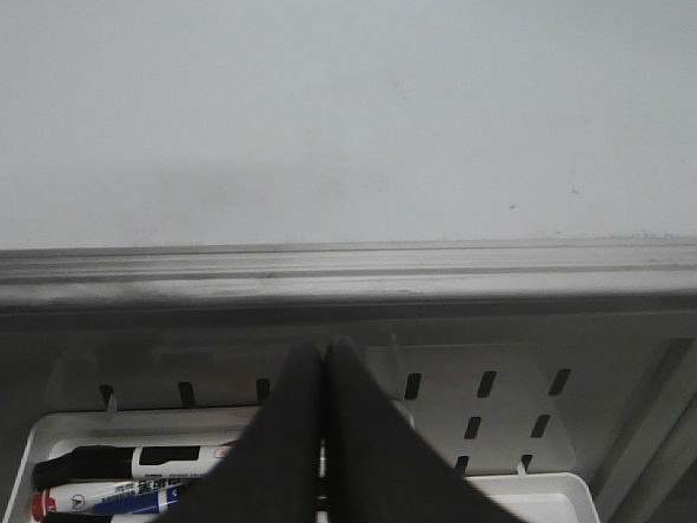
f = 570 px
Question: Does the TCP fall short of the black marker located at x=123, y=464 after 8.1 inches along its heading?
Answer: No.

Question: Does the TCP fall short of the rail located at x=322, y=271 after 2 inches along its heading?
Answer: Yes.

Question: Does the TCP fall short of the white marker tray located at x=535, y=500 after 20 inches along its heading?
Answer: No.

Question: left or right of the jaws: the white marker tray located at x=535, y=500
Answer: Right.

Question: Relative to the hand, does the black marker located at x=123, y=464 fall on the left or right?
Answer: Left.

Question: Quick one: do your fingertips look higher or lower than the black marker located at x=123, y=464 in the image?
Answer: Higher.

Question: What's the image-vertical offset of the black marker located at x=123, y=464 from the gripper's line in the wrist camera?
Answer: 5.7 inches down.

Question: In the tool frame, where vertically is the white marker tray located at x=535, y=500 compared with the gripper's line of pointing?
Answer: 9.0 inches down.

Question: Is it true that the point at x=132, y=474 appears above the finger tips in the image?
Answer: No.

